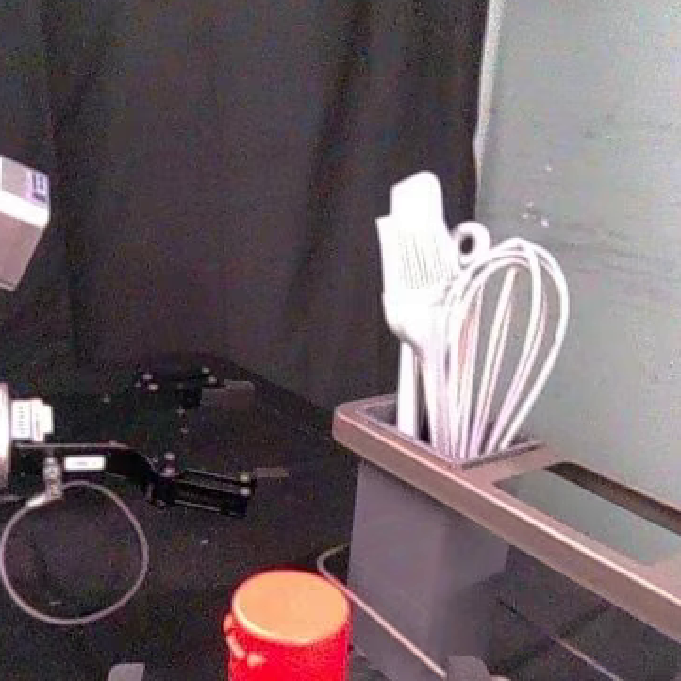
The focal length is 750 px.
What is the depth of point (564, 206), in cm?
82.8
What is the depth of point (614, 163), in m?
0.77
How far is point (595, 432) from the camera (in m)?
0.85
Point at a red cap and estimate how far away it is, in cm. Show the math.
Pixel: (287, 625)
Endpoints: (227, 643), (348, 643)
Span in the image = 348 - 227 = 121 px
True span ≈ 2.8 cm
Depth = focal length * true span / span in the image = 750 * 2.8 / 121 = 17.4 cm
